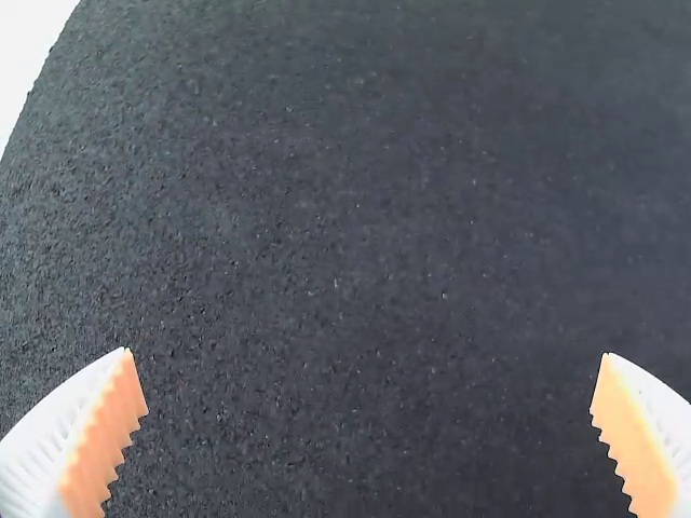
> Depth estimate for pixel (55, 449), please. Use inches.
Approx. 3.5 inches
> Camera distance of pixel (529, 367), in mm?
Approx. 216 millimetres
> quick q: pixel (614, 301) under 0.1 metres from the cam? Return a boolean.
False
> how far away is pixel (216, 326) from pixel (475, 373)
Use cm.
Approx. 9.6 centimetres
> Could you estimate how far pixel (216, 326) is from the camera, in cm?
Approx. 20.9 centimetres
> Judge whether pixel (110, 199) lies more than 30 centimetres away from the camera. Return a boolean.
False
